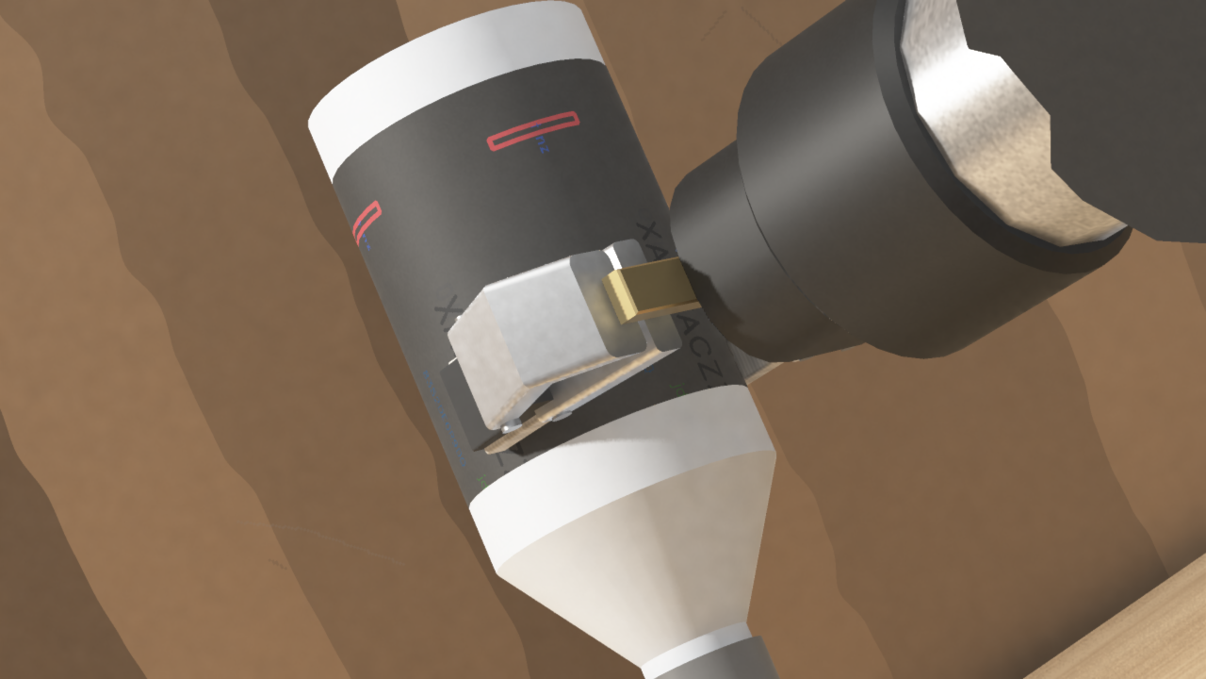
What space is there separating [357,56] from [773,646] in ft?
0.690

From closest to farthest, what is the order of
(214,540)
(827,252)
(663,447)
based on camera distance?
(827,252) < (663,447) < (214,540)

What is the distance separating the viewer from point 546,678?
3.100 ft

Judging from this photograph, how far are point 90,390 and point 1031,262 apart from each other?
29.5 cm

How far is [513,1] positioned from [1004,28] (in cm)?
28.9

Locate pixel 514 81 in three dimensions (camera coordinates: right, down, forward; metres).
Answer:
(-0.020, -0.058, 0.772)

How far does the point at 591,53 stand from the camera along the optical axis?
0.793 meters

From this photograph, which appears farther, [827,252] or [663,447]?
[663,447]

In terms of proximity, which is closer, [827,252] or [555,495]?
[827,252]

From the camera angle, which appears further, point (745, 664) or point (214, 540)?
point (214, 540)

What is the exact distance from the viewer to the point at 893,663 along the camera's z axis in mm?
995

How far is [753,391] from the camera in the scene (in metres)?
0.964

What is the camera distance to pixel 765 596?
97.3 cm

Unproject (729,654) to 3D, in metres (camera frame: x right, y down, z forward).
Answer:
(0.028, 0.070, 0.765)

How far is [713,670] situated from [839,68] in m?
0.153

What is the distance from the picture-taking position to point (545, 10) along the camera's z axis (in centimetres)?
78.5

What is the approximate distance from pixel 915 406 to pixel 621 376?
0.276m

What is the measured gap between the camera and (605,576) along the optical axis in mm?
761

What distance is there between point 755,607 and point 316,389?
0.491 feet

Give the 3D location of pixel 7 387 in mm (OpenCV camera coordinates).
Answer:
(-150, 12, 868)

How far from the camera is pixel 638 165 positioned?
2.577ft

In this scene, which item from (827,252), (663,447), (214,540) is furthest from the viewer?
(214,540)

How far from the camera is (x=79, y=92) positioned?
86.8cm
